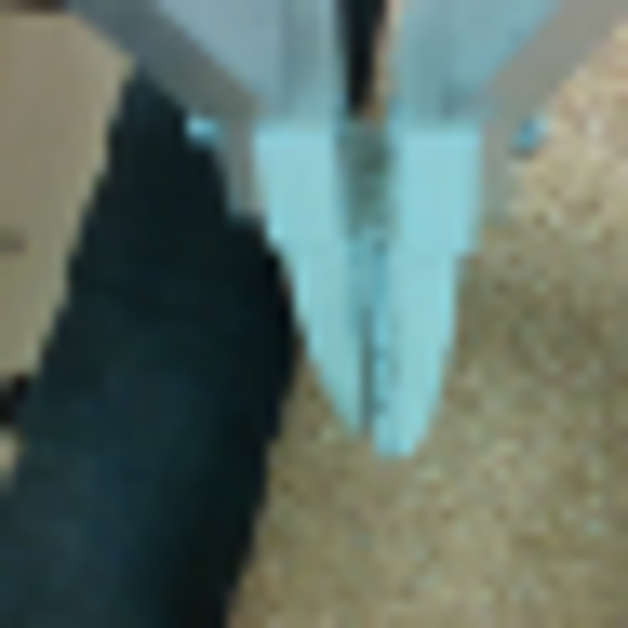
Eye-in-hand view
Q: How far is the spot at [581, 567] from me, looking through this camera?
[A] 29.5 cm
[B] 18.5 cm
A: [A] 29.5 cm
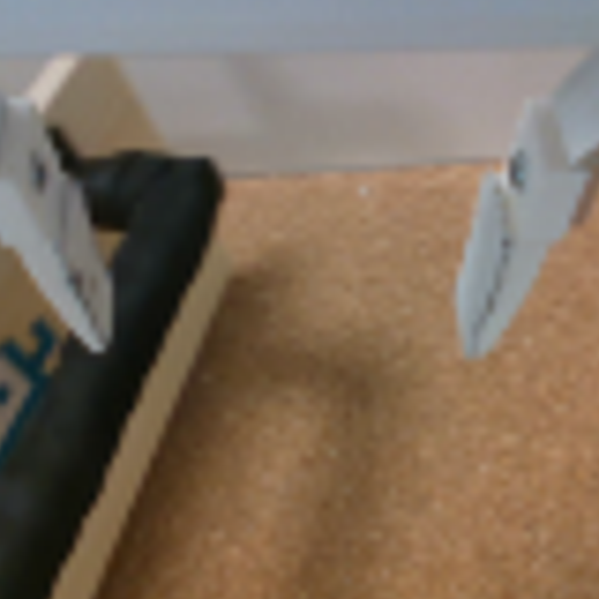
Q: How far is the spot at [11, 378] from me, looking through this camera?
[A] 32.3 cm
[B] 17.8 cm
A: [A] 32.3 cm
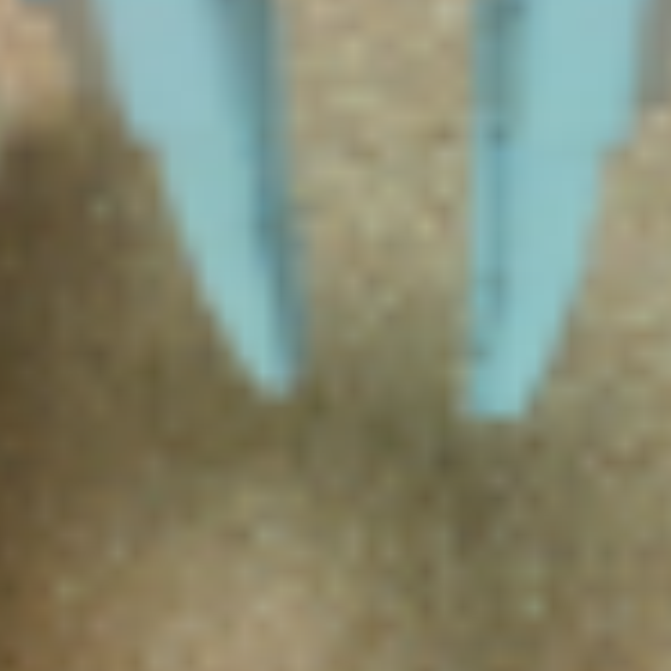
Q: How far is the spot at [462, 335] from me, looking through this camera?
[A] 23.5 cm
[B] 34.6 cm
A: [B] 34.6 cm
